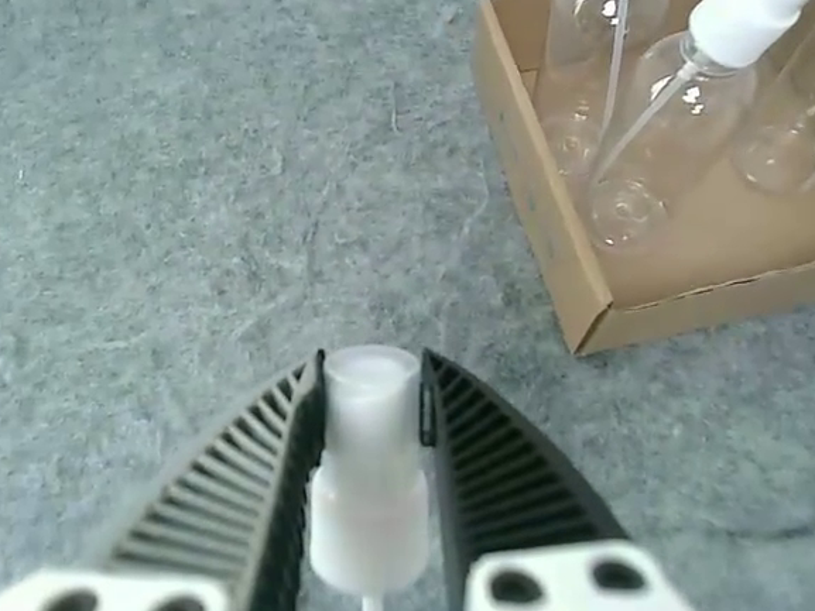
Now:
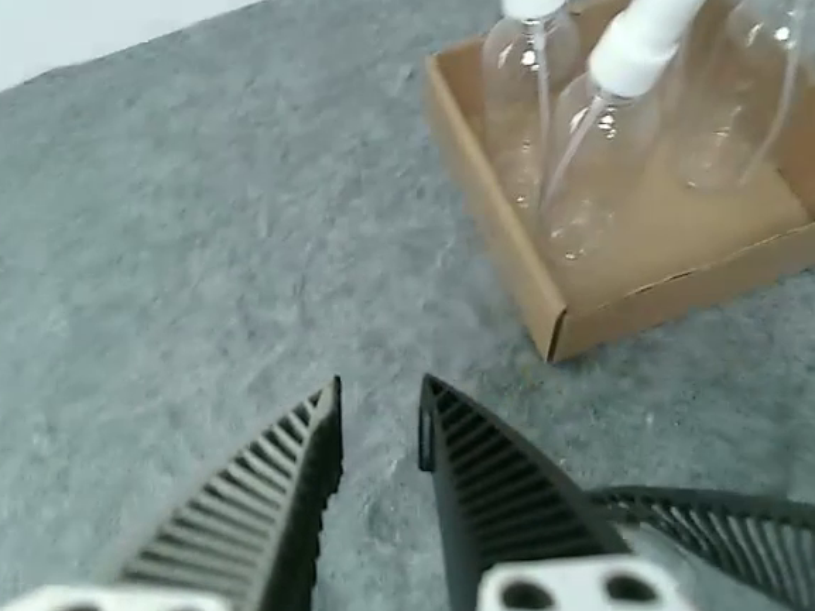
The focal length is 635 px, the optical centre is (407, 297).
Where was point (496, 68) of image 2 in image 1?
[569, 16]
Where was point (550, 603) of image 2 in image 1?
on the gripper
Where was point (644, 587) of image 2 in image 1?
on the gripper
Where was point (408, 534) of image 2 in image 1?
hidden
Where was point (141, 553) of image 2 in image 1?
on the gripper
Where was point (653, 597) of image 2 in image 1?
on the gripper
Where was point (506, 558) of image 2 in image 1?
on the gripper
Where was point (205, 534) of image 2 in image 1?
on the gripper
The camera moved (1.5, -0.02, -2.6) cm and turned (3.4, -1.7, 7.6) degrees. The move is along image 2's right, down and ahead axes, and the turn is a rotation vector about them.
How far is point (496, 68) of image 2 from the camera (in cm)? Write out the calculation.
Match in image 1: (569, 16)
Lens distortion: small
Without the rotation = (569, 16) rotated by (-3.4, 1.7, -7.6) degrees = (549, 38)
Shift in x = 549 - 496 = 53 px
Pixels from centre = 549 - 407 = 142 px
Depth = (focal length * move right - pixels from centre * move ahead) / shift = (635 * 1.5 - 142 * (-2.6)) / 53 = (952.5 - (-369.2)) / 53 = 1321.7 / 53 = 24.9 cm
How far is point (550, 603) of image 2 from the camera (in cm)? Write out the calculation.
Match in image 1: it moves with the camera, so can't triangulate
Depth by eye ~ 7.2 cm
